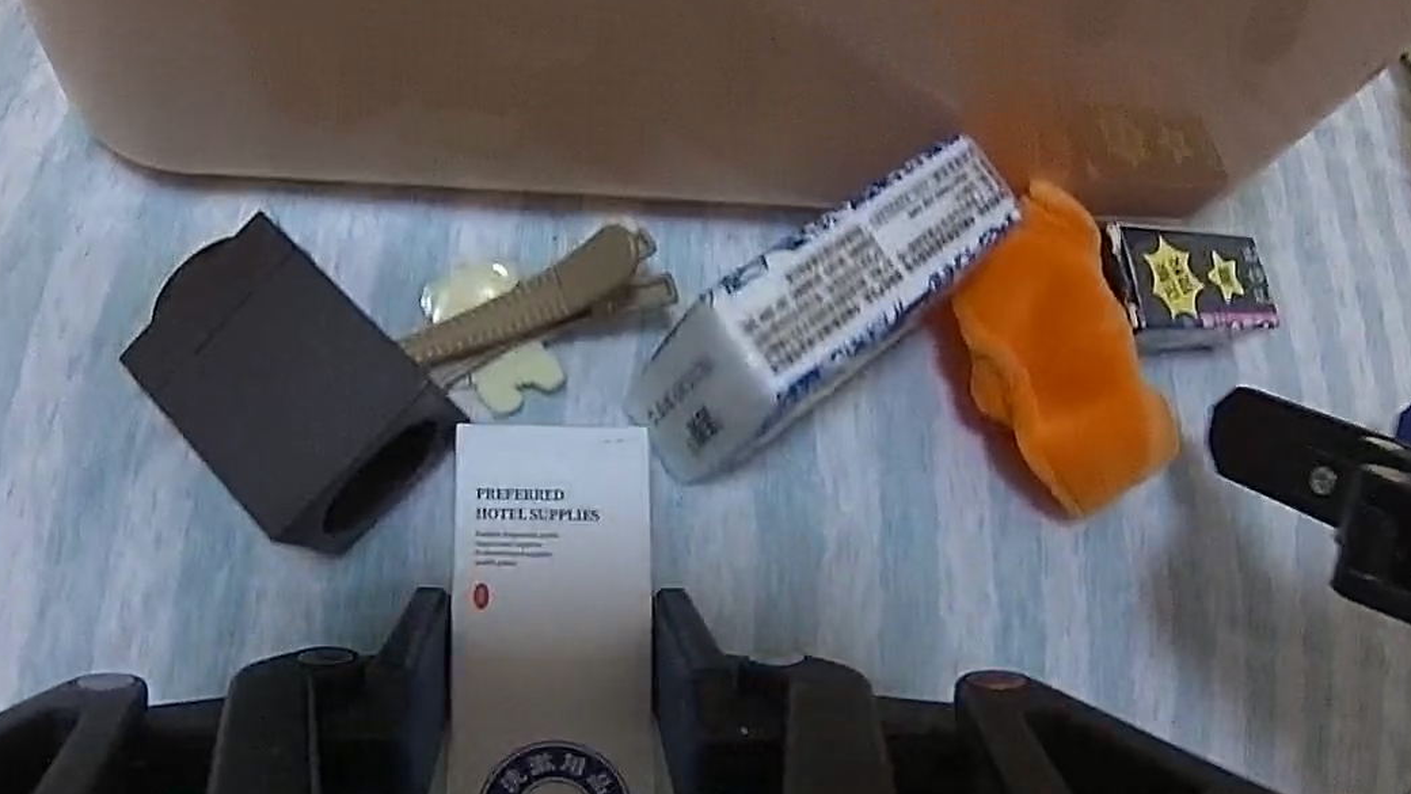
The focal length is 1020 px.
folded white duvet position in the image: Folded white duvet not visible
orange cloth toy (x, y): (1054, 367)
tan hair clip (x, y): (537, 311)
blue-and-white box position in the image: (824, 326)
